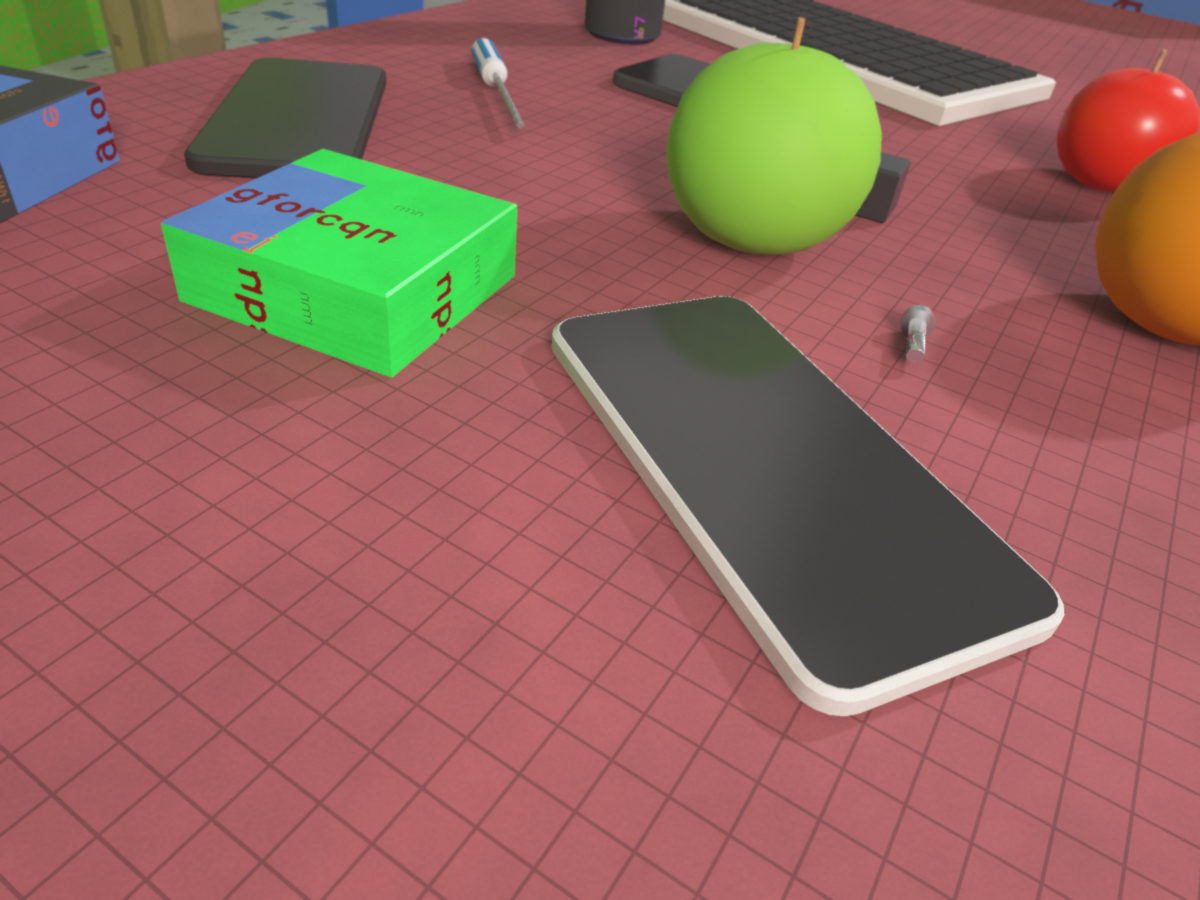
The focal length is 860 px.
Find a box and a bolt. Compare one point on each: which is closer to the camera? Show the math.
Box: pixel (344, 257), depth ≈ 25.2 cm
Bolt: pixel (917, 331), depth ≈ 29.3 cm
Comparison: 25.2 < 29.3
Answer: box
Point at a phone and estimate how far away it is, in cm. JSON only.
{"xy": [803, 505], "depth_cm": 21.7}
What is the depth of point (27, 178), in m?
0.31
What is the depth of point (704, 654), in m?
0.19
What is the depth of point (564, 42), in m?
0.56
